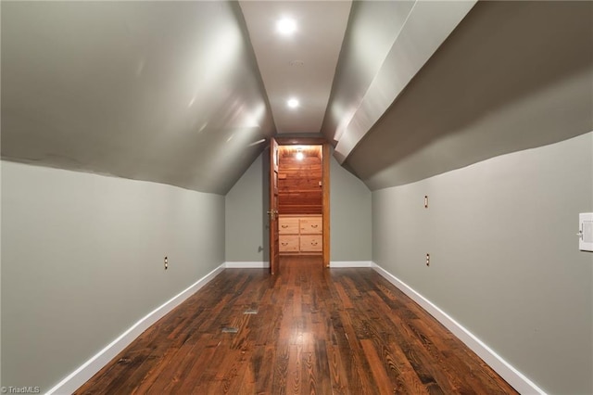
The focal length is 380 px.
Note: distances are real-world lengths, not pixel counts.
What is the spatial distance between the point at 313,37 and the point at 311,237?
5.09 metres

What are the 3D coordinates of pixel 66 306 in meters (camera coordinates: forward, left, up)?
(1.91, 1.16, -0.55)

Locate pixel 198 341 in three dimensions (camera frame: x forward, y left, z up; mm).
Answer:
(2645, 684, -1007)

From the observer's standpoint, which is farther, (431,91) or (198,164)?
(198,164)

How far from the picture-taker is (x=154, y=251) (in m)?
3.10

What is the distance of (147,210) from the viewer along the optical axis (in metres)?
2.96

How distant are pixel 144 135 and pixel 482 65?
1.88 metres

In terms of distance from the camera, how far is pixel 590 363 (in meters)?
1.45

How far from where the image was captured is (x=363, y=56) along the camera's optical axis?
8.23 feet

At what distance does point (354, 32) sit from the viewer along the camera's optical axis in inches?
95.0

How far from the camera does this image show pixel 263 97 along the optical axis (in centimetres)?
398

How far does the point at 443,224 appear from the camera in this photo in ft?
9.94

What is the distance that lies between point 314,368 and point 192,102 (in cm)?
187

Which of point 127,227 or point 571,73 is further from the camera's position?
point 127,227

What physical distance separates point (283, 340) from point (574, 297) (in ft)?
5.81

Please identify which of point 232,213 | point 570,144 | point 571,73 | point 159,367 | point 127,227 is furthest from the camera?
point 232,213

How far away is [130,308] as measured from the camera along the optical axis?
263 centimetres

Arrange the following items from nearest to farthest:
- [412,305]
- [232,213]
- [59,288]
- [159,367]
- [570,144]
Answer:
[570,144] → [59,288] → [159,367] → [412,305] → [232,213]

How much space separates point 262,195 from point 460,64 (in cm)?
464

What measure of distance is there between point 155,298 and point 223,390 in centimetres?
141

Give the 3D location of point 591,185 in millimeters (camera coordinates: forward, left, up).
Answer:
(1452, -1133, 44)

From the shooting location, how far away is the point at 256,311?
135 inches
